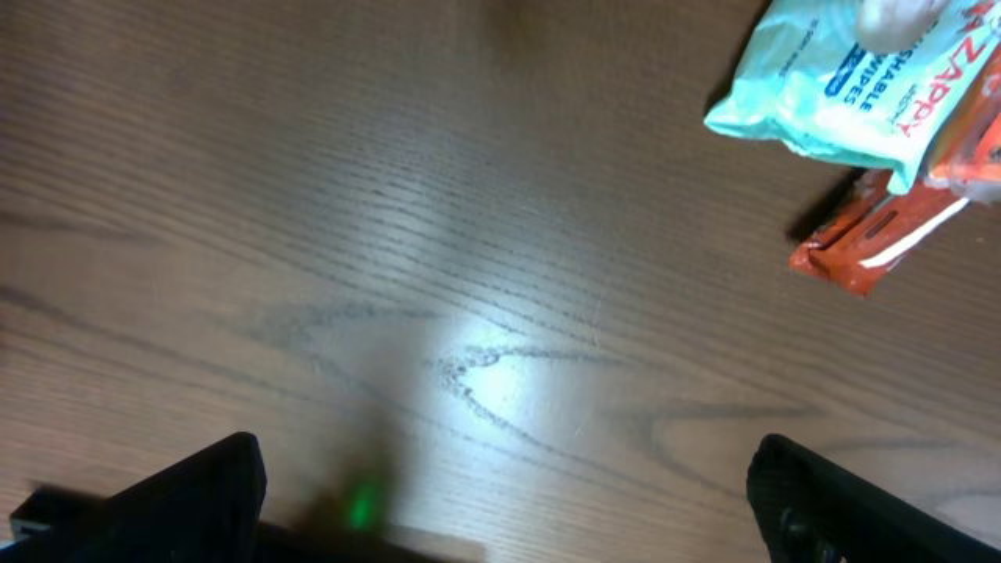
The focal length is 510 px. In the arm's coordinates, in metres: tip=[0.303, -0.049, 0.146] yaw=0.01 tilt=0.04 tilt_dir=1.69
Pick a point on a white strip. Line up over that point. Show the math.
White strip: at (892, 252)
Where the gripper would land: (506, 217)
Error right in the image ≈ 0.170 m
Error up in the image ≈ -0.006 m
Image right, in the arm's axes = (cos(yaw), sin(yaw)) = (cos(0.01), sin(0.01)) = (1.000, 0.010)
Image up, in the arm's axes = (-sin(yaw), cos(yaw)) = (-0.010, 1.000)
Move = error right × image right + error up × image up = 0.170 × (1.000, 0.010) + (-0.006) × (-0.010, 1.000) = (0.170, -0.004) m
Target = tip + move = (0.303, -0.049) + (0.170, -0.004) = (0.473, -0.053) m
Distance to move = √(0.170² + (-0.004)²) = 0.170 m
Lined up already (within 0.02 m)? 0.170 ≥ 0.02, so no
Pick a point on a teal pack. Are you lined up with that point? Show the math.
Teal pack: at (853, 103)
Where the gripper would land: (506, 217)
Error right in the image ≈ 0.127 m
Error up in the image ≈ 0.057 m
Image right, in the arm's axes = (cos(yaw), sin(yaw)) = (cos(0.01), sin(0.01)) = (1.000, 0.010)
Image up, in the arm's axes = (-sin(yaw), cos(yaw)) = (-0.010, 1.000)
Move = error right × image right + error up × image up = 0.127 × (1.000, 0.010) + 0.057 × (-0.010, 1.000) = (0.126, 0.058) m
Target = tip + move = (0.303, -0.049) + (0.126, 0.058) = (0.429, 0.009) m
Distance to move = √(0.126² + 0.058²) = 0.139 m
Lined up (within 0.02 m)? 0.139 ≥ 0.02, so no
